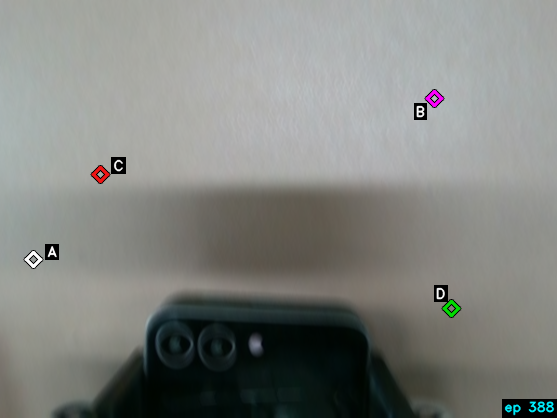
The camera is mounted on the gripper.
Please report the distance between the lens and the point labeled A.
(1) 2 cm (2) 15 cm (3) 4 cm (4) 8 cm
2

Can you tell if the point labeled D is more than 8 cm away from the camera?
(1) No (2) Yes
2

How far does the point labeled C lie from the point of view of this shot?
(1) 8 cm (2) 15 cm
2

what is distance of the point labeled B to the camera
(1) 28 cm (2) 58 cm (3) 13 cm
3

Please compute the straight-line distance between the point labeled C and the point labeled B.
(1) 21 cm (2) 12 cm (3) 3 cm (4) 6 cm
2

